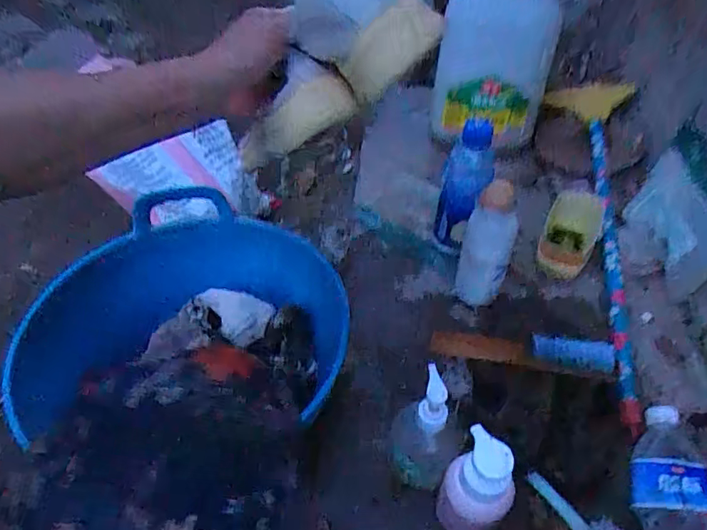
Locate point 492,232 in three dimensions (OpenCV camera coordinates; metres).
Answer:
(0.185, -0.042, 0.709)

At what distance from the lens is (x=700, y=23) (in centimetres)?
85.6

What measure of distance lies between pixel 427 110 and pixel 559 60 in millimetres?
281

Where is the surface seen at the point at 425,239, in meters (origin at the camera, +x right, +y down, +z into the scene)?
(0.117, -0.040, 0.874)

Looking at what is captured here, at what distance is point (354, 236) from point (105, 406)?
49.2 centimetres

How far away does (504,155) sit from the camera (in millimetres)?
1054

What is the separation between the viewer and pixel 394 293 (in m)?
0.816

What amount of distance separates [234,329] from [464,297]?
0.337 metres

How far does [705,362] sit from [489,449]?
16.42 inches

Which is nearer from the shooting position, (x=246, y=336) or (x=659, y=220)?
(x=246, y=336)

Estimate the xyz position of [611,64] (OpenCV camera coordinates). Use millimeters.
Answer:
(532, -410, 1131)

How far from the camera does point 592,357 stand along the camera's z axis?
589 millimetres

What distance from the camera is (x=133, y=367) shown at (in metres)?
0.760

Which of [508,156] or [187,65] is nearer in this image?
[187,65]

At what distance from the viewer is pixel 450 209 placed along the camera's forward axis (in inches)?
32.36

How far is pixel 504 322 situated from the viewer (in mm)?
766

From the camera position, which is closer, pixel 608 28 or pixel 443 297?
pixel 443 297

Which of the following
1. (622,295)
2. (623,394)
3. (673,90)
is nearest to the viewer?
(623,394)

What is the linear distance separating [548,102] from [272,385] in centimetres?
87.4

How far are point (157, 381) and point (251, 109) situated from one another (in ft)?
1.536

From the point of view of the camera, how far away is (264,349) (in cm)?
73.5

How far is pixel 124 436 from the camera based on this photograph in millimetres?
753

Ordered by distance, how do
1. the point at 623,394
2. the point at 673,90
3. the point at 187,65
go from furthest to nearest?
the point at 673,90 > the point at 623,394 > the point at 187,65
